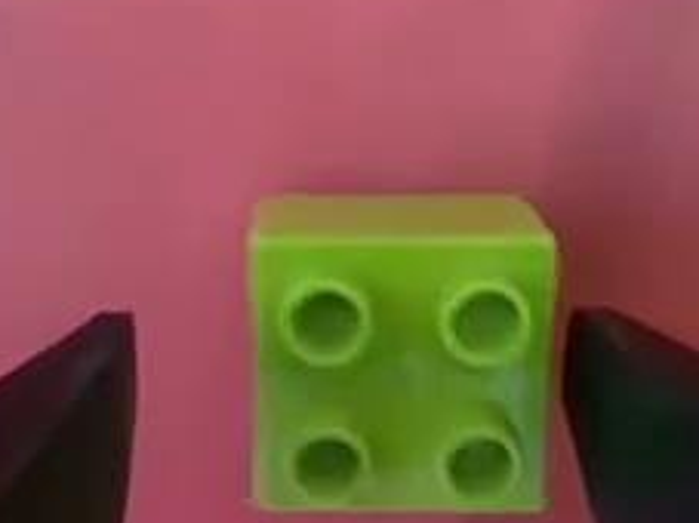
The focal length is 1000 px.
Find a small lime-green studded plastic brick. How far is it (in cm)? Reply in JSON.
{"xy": [404, 284], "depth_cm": 10.7}
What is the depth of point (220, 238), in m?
0.129
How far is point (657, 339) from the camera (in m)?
0.096
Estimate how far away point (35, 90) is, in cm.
12.7
